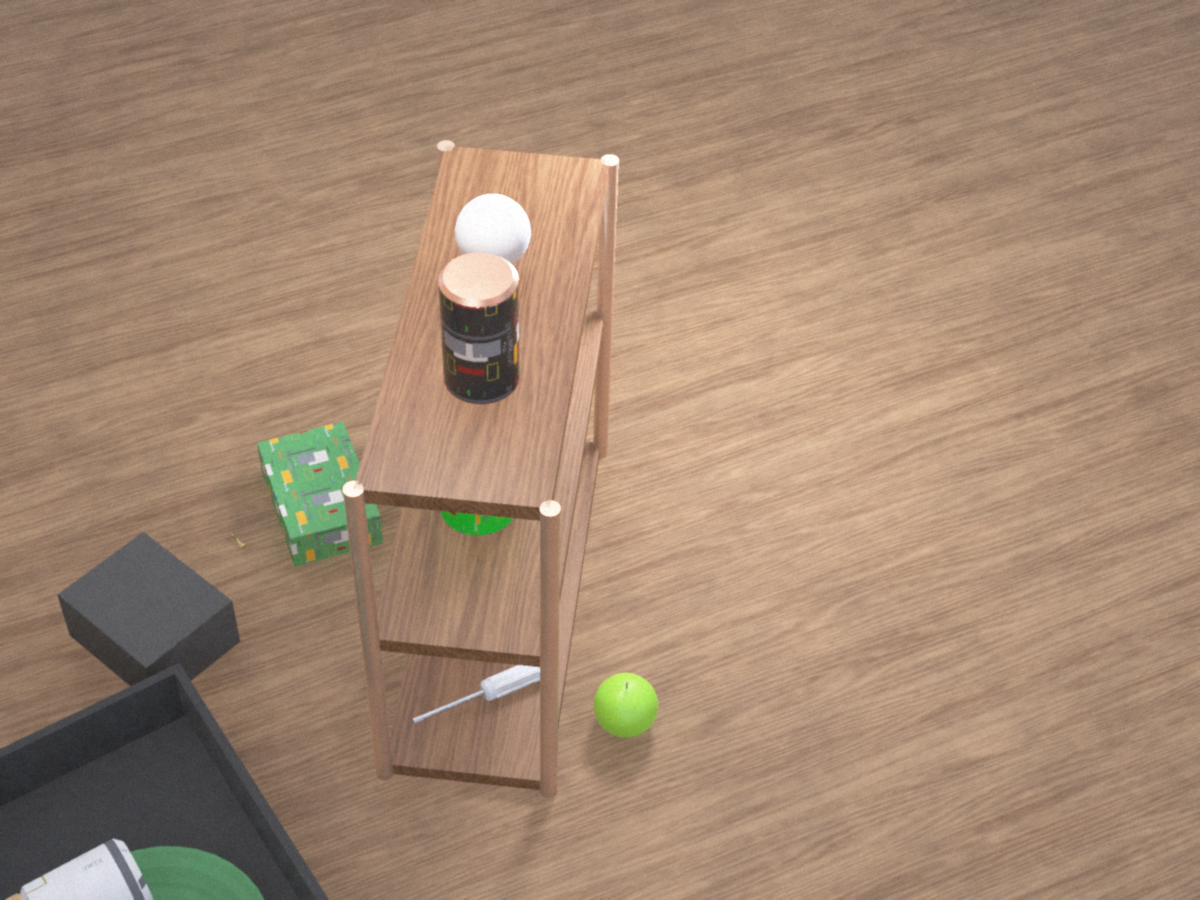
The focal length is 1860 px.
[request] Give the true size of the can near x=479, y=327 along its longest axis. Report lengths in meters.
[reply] approximately 0.13 m
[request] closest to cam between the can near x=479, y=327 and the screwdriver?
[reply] the can
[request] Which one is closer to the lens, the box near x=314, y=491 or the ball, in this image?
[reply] the ball
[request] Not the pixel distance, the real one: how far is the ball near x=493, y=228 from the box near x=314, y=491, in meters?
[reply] approximately 0.49 m
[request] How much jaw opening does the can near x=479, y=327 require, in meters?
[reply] approximately 0.06 m
